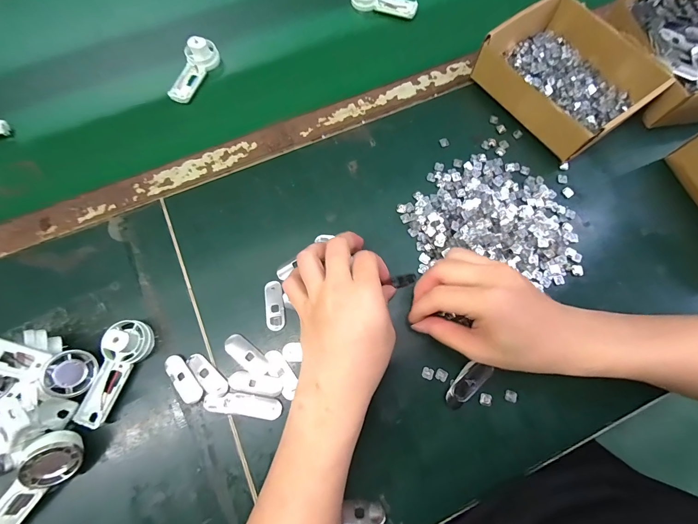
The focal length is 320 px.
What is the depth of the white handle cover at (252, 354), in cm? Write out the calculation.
Endpoints: (234, 334), (276, 376)
Physical size: about 5.8 cm
Size in the image = sqrt((276 - 234)^2 + (376 - 334)^2) = 59 px
Distance from the camera = focal length * physical size / size in the image = 320 * 5.8 / 59 = 31.5 cm
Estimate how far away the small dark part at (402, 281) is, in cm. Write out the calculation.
Endpoints: (390, 283), (418, 277)
Physical size: about 2.9 cm
Size in the image = sqrt((418 - 390)^2 + (283 - 277)^2) = 29 px
Distance from the camera = focal length * physical size / size in the image = 320 * 2.9 / 29 = 32.0 cm
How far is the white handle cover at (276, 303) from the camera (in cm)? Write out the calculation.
Endpoints: (273, 281), (276, 331)
Physical size: about 5.2 cm
Size in the image = sqrt((276 - 273)^2 + (331 - 281)^2) = 50 px
Distance from the camera = focal length * physical size / size in the image = 320 * 5.2 / 50 = 33.3 cm
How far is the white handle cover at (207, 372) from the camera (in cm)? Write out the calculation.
Endpoints: (189, 356), (224, 395)
Physical size: about 4.9 cm
Size in the image = sqrt((224 - 189)^2 + (395 - 356)^2) = 52 px
Distance from the camera = focal length * physical size / size in the image = 320 * 4.9 / 52 = 30.2 cm
